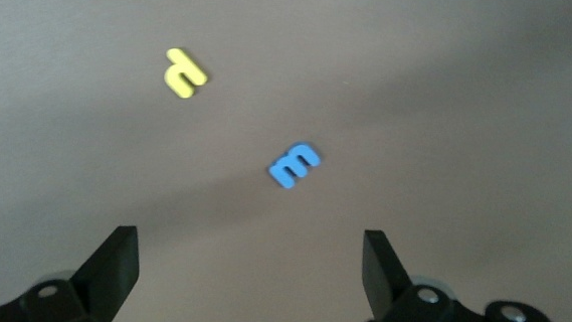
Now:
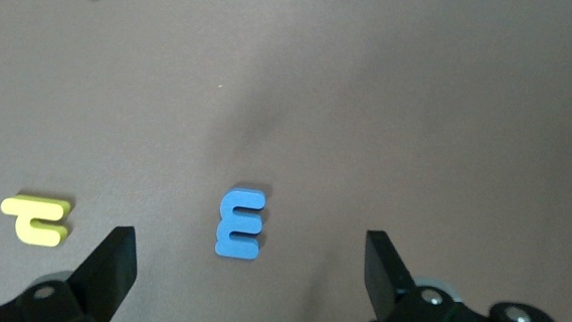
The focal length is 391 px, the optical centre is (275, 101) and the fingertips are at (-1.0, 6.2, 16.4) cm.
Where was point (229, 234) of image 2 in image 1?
[283, 166]
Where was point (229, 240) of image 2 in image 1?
[280, 169]
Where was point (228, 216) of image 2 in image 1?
[292, 157]
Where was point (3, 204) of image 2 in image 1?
[170, 51]
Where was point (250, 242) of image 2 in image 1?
[291, 177]
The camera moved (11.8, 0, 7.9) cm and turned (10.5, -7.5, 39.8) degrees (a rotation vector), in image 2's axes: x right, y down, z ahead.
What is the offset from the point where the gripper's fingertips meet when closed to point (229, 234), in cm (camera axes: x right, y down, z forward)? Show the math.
In image 1: (283, 166)
Lens distortion: small
Without the rotation = (283, 166) rotated by (-10.5, 7.5, -39.8) degrees = (400, 199)
Parallax in x = 400 - 229 = 171 px
Pixels from centre = 400 - 275 = 125 px
Depth = (focal length * move right - pixels from centre * move ahead) / parallax = (391 * 11.8 - 125 * 7.9) / 171 = (4613.8 - 987.5) / 171 = 3626.3 / 171 = 21.2 cm
Right of the camera = (x - centre x) * depth / focal length = (229 - 275) * 21.2 / 391 = -2.5 cm
Down from the camera = (y - centre y) * depth / focal length = (234 - 101) * 21.2 / 391 = 7.2 cm
Offset = (right, down, depth) - fingertips = (-2.5, 7.2, 21.2) - (-1.0, 6.2, 16.4) = (-1.5, 1.0, 4.8) cm
Between the fingers? no
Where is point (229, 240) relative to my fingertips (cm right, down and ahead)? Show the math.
In image 1: (280, 169)
Lens distortion: small
Without the rotation = (280, 169) rotated by (-10.5, 7.5, -39.8) degrees = (399, 204)
Parallax in x = 399 - 229 = 170 px
Pixels from centre = 399 - 275 = 124 px
Depth = (focal length * move right - pixels from centre * move ahead) / parallax = (391 * 11.8 - 124 * 7.9) / 170 = (4613.8 - 979.6) / 170 = 3634.2 / 170 = 21.4 cm
Right of the camera = (x - centre x) * depth / focal length = (229 - 275) * 21.4 / 391 = -2.5 cm
Down from the camera = (y - centre y) * depth / focal length = (240 - 101) * 21.4 / 391 = 7.6 cm
Offset = (right, down, depth) - fingertips = (-2.5, 7.6, 21.4) - (-1.0, 6.2, 16.4) = (-1.5, 1.4, 5.0) cm
Between the fingers? no
